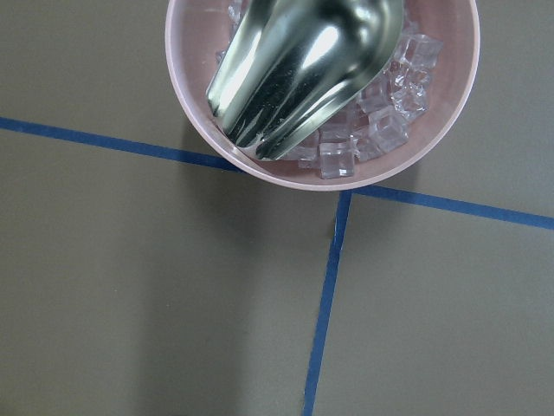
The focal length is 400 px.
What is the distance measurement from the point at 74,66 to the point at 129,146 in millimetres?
88

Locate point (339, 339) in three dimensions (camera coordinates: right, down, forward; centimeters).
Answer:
(5.3, 11.3, 34.2)

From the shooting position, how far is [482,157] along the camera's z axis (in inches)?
13.64

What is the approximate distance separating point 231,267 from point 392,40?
0.704ft

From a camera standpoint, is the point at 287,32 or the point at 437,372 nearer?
the point at 287,32

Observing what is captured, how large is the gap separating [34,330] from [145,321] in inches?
3.83

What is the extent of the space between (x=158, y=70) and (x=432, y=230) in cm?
27.6

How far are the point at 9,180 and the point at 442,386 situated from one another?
41.5 cm

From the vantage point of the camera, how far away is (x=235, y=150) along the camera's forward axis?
271mm

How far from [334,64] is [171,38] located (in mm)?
109

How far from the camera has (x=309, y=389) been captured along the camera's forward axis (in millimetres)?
340

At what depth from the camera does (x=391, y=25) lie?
0.840 feet

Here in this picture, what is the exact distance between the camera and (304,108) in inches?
10.94

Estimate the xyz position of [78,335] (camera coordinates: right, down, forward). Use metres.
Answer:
(-0.172, 0.111, 0.344)

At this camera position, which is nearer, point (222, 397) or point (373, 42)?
point (373, 42)

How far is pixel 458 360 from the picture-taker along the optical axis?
0.34m

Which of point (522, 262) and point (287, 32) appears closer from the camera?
point (287, 32)

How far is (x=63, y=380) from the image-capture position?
343 millimetres

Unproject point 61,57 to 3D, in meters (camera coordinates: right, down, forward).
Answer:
(-0.191, -0.132, 0.354)

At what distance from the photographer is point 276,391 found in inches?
13.41

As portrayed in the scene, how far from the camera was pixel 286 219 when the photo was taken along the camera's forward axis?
0.35m
